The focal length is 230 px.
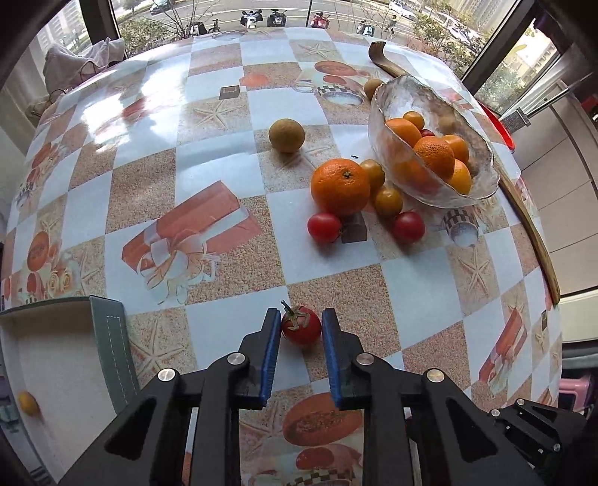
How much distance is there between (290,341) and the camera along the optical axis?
0.410 ft

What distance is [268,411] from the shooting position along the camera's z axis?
0.119 m

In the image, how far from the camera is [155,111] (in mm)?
165

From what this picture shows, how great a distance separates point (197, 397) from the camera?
0.209 ft

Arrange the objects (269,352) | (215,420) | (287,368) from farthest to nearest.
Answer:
(287,368), (269,352), (215,420)

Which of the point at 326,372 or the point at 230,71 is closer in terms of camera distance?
the point at 326,372

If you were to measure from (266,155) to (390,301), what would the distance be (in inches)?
5.49

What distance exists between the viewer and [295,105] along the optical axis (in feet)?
0.597

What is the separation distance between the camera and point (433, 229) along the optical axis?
167 millimetres

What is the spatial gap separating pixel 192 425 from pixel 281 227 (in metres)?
0.147

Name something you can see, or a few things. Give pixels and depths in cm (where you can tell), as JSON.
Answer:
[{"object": "glass bowl", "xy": [482, 149]}, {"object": "grey-edged tray", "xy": [108, 343]}, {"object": "patterned tablecloth", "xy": [194, 123], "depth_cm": 16.4}, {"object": "brown fruit", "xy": [286, 130], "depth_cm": 14.7}, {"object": "stem", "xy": [287, 308], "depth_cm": 13.2}]

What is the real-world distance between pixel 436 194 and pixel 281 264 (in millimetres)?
114

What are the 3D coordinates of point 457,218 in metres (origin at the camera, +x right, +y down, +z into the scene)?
(0.144, -0.034, 0.175)

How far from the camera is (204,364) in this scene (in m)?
0.122

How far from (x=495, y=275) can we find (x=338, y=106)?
0.742 ft

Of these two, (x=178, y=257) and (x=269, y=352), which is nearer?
(x=269, y=352)

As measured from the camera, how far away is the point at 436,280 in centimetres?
15.6

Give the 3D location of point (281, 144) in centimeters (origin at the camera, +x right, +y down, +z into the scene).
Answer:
(-1.4, -8.0, 15.4)
